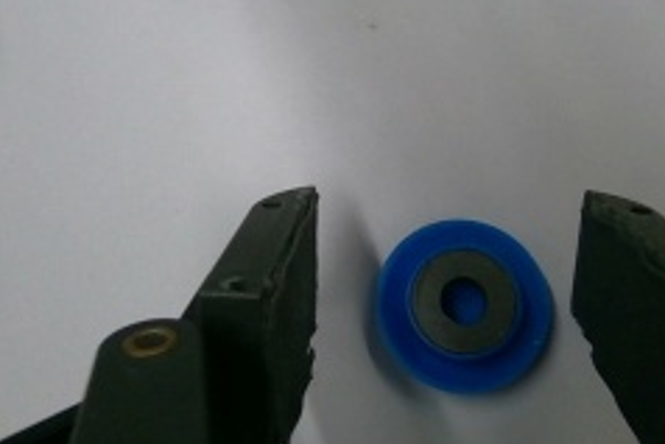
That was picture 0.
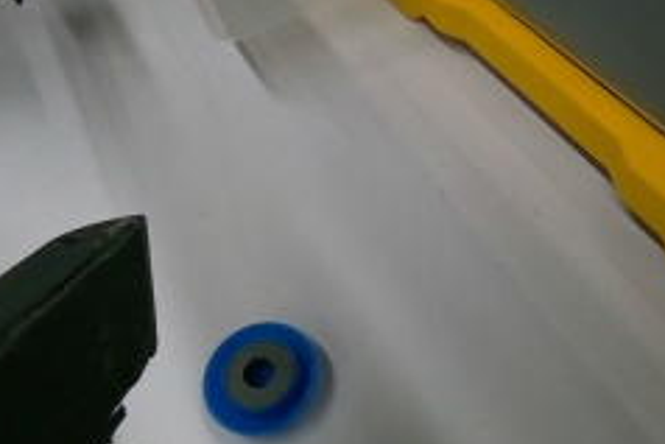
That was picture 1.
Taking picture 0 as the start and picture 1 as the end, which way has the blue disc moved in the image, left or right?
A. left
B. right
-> A
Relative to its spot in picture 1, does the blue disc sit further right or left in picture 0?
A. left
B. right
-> B
